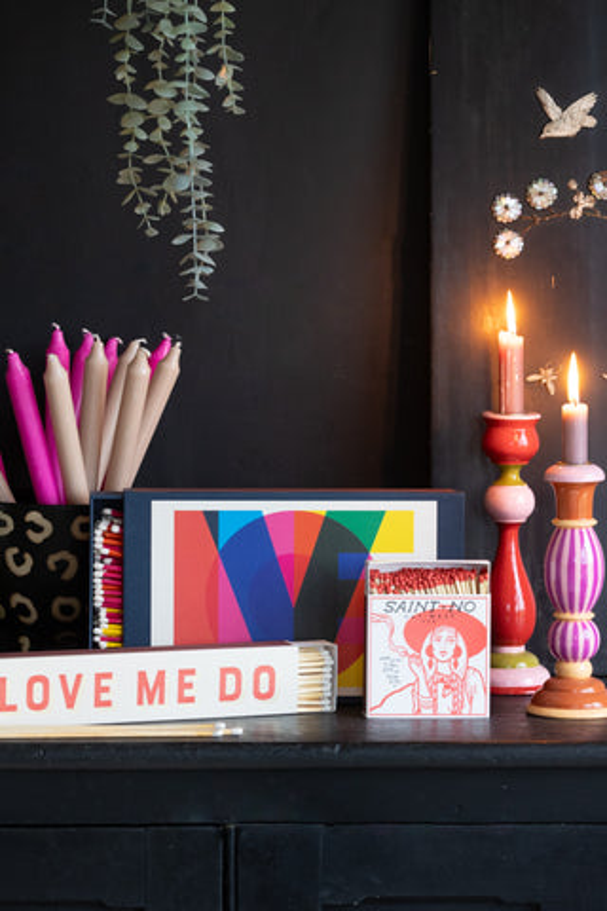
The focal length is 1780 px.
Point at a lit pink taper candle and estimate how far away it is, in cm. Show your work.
Position in the image: (511, 365)
Edges: (509, 291), (513, 412)
Size in the image = √((513 - 509)² + (412 - 291)²) = 121 px
Actual size ≈ 10.7 cm
Depth = focal length · actual size / size in the image = 1780 · 10.7 / 121 = 157.4 cm
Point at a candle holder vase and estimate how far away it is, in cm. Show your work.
Position in the image: (509, 557)
Edges: (509, 416), (516, 693)
Size in the image = √((516 - 509)² + (693 - 416)²) = 277 px
Actual size ≈ 24.4 cm
Depth = focal length · actual size / size in the image = 1780 · 24.4 / 277 = 156.8 cm
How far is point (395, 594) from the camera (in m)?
1.441
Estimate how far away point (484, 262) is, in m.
1.641
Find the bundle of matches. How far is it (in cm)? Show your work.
Position in the image: (109, 579)
Edges: (107, 648), (109, 507)
Size in the image = √((109 - 107)² + (648 - 507)²) = 141 px
Actual size ≈ 11.9 cm
Depth = focal length · actual size / size in the image = 1780 · 11.9 / 141 = 150.2 cm
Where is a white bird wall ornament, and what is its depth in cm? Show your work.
Position in the image: (566, 116)
Edges: (549, 116), (590, 114)
Size in the image = √((590 - 549)² + (116 - 114)²) = 41 px
Actual size ≈ 3.8 cm
Depth = focal length · actual size / size in the image = 1780 · 3.8 / 41 = 165.0 cm
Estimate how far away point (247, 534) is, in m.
1.513
